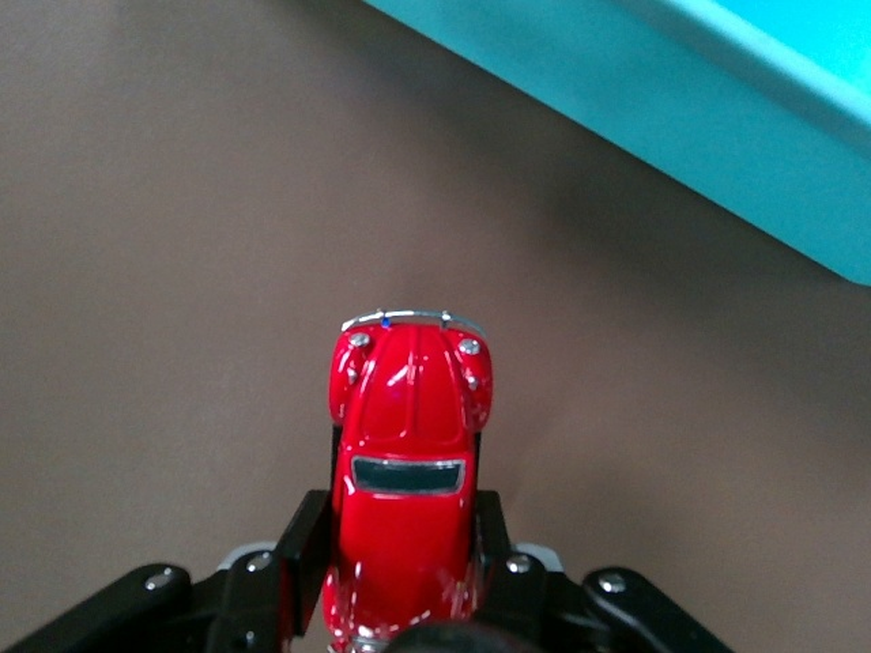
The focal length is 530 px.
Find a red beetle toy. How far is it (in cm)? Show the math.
Position in the image: (413, 370)
Edge pixels: (332, 480), (475, 484)
Size in the image = √((475 - 332)² + (484 - 480)²) = 143 px
Actual size ≈ 3.6 cm
Distance = focal length · actual size / size in the image = 530 · 3.6 / 143 = 13.3 cm
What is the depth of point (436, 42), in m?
0.181
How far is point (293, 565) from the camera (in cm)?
12.1
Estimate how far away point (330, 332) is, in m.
0.181
